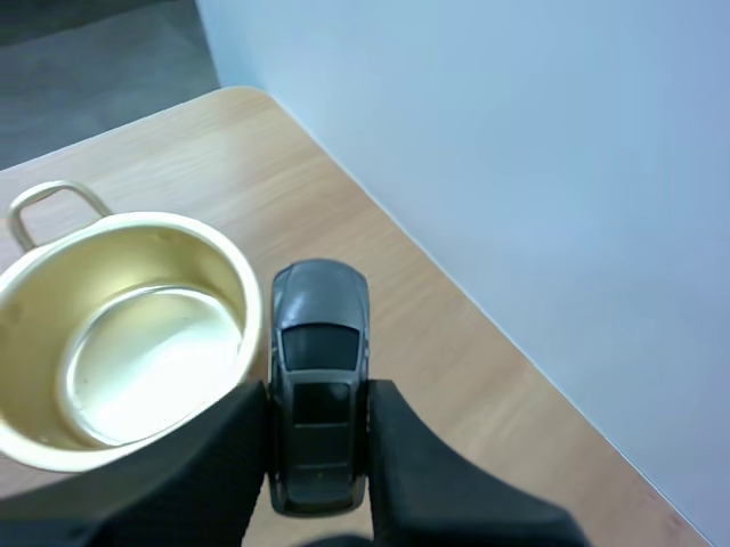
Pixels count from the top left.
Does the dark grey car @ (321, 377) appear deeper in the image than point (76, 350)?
no
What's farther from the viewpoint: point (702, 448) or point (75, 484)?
point (702, 448)
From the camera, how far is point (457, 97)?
25.8 centimetres
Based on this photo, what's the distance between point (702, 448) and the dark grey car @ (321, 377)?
25.7 centimetres
